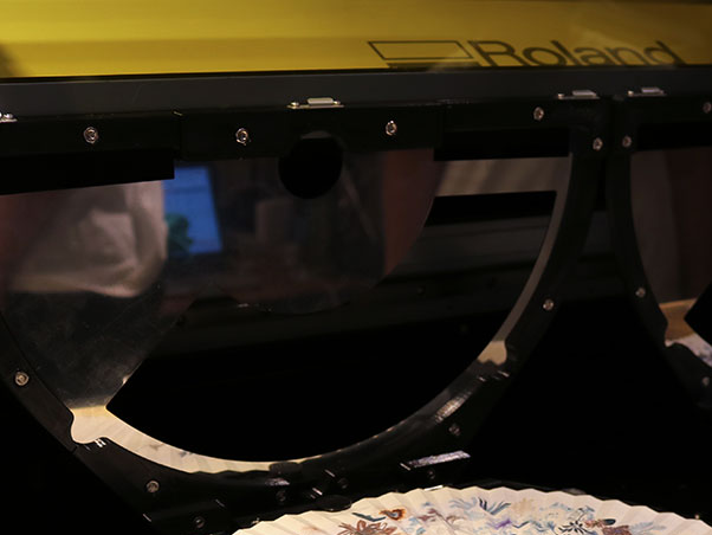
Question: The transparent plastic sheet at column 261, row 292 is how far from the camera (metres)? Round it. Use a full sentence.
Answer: The picture puts the transparent plastic sheet at column 261, row 292 at a depth of 1.2 m.

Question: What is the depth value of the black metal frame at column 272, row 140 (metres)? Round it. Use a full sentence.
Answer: The black metal frame at column 272, row 140 appears at a camera distance of 1.1 m.

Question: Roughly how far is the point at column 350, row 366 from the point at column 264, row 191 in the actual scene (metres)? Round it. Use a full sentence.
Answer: The distance from the point at column 350, row 366 to the point at column 264, row 191 is 0.2 m.

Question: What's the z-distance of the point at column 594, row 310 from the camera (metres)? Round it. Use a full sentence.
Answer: In camera coordinates, the point at column 594, row 310 has a depth of 1.5 m.

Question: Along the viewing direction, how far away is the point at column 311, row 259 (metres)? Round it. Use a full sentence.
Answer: Along the camera's viewing axis, the point at column 311, row 259 is 1.2 m out.

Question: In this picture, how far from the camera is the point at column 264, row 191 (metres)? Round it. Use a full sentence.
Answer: From the lens, the point at column 264, row 191 is about 1.2 m away.

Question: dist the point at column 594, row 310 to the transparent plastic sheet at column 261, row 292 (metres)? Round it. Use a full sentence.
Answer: The straight-line distance between the point at column 594, row 310 and the transparent plastic sheet at column 261, row 292 is 0.3 m.

